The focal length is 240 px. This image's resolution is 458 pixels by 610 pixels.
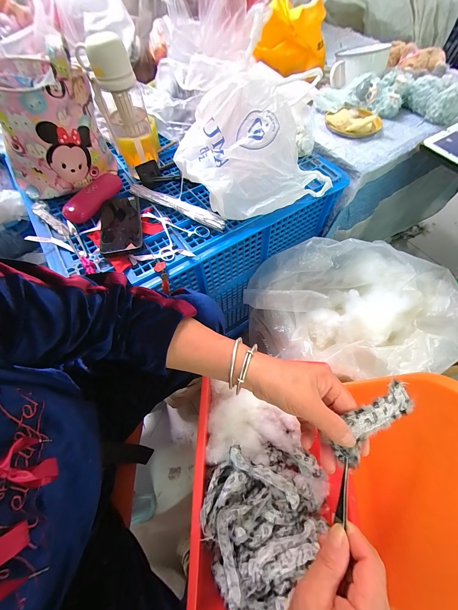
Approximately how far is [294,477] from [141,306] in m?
0.361

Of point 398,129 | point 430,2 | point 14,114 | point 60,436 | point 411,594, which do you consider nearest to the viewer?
point 60,436

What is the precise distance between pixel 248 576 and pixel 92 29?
109.4cm

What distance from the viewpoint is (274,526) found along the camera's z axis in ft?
1.233

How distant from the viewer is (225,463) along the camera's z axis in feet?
1.292

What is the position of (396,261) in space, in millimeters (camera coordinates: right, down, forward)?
(381, -99, 543)

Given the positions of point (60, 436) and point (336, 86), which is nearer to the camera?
point (60, 436)

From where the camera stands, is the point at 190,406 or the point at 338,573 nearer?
the point at 338,573

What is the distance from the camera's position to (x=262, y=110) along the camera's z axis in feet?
1.364

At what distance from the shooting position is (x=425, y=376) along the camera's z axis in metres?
0.332

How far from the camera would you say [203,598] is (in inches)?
13.88

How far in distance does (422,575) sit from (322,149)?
0.814 m

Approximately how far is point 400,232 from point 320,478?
1.097 metres

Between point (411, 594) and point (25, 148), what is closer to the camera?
point (411, 594)

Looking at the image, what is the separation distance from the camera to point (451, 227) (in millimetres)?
1144

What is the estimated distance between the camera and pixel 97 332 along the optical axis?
1.014 ft

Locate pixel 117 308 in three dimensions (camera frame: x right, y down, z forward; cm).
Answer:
(-15.0, 0.4, 32.1)

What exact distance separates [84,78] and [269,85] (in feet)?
1.116

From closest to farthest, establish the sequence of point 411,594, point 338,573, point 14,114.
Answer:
point 338,573 < point 411,594 < point 14,114

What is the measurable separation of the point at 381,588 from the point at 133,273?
489 mm

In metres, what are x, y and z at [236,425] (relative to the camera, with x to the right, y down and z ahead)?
(0.013, 0.213, 0.422)

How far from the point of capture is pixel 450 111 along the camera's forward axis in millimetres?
598

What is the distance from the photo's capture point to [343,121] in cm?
62.2
